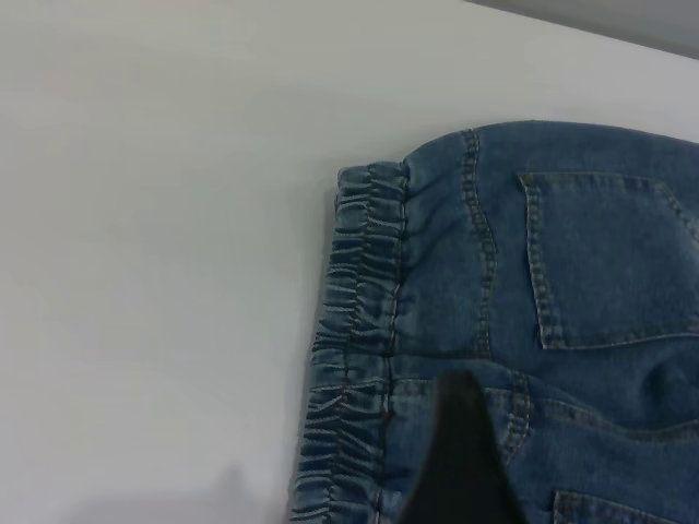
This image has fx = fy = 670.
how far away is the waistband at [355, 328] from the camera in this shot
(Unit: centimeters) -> 35.7 centimeters
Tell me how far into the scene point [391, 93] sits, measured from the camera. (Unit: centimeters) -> 45.4 centimeters
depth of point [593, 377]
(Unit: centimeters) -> 38.1 centimeters
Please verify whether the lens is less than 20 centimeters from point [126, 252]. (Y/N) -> N
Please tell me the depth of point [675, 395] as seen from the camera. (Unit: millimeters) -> 387 millimeters
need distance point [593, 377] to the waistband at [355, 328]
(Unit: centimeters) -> 14.0 centimeters
